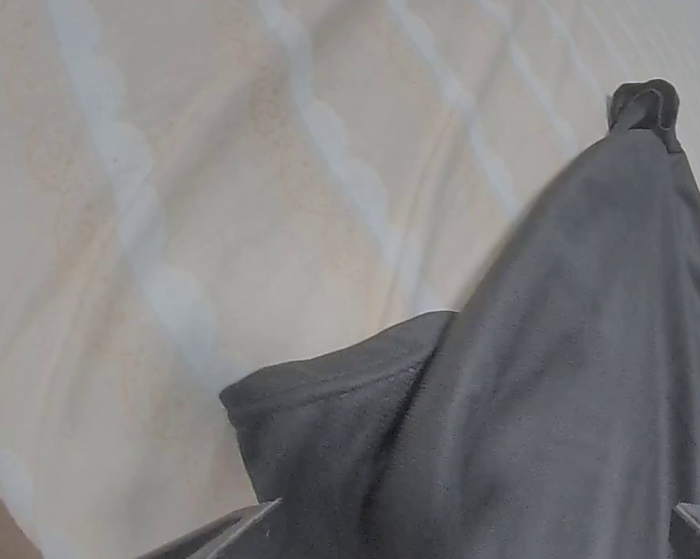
distance camera to the point at (323, 230) (cm):
15
depth diff the point at (505, 86) - the point at (206, 327) (cm):
9
the point at (672, 77) depth estimate (cm):
36
the point at (389, 236) to the point at (206, 327) straight line (cm):
7
d(the point at (488, 429), the point at (323, 230)) (cm):
9
